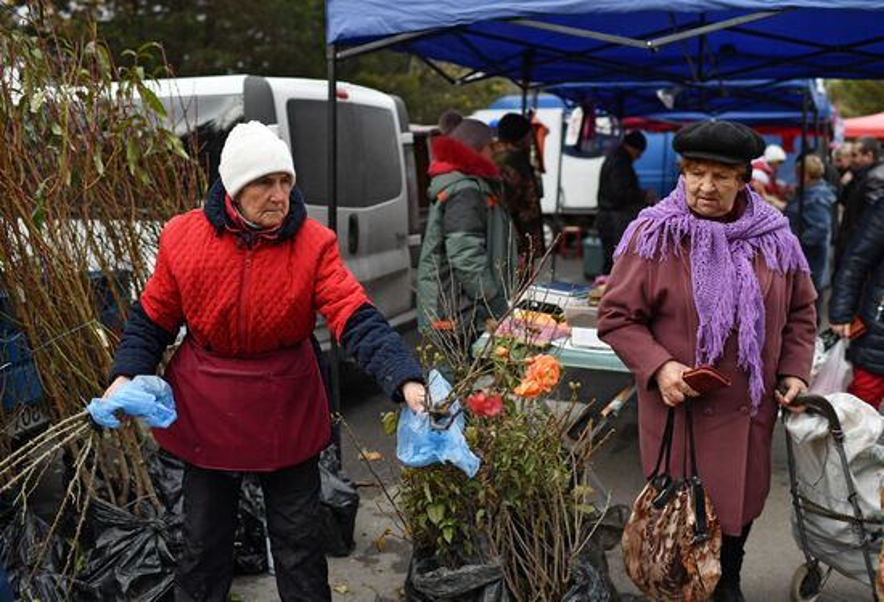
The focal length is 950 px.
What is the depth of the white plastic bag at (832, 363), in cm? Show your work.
Edges: (837, 337), (827, 395)
True size ≈ 26.9 cm
Size in the image = √((837 − 827)² + (395 − 337)²) = 59 px
Depth = focal length × true size / size in the image = 950 × 26.9 / 59 = 433.1 cm
